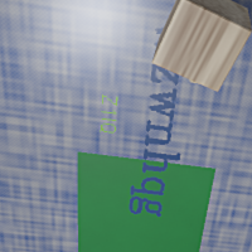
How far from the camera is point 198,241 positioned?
10.83 inches

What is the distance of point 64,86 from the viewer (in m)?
0.23

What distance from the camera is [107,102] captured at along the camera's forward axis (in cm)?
23.2

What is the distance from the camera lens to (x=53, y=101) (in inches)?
9.33
